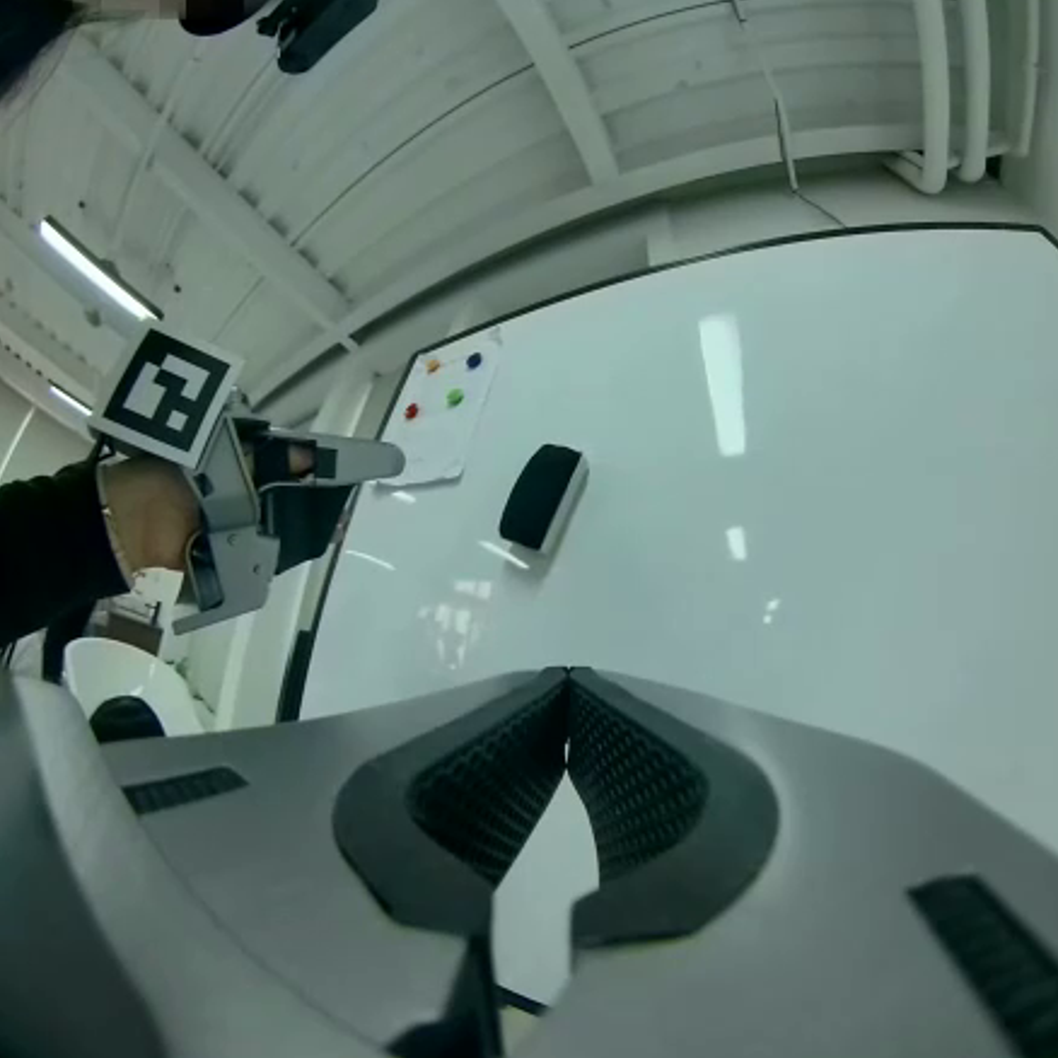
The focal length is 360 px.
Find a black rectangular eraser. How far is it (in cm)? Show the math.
Pixel: (535, 515)
Edges: (521, 547), (565, 447)
Size in pixels = √((565 - 521)² + (547 - 447)²) = 109 px
Physical size ≈ 10.9 cm
Distance from the camera = focal length · physical size / size in pixels = 360 · 10.9 / 109 = 36.0 cm
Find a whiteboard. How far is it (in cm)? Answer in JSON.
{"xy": [885, 602], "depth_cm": 21.1}
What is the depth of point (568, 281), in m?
1.46
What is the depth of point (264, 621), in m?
1.38
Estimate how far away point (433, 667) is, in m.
0.35
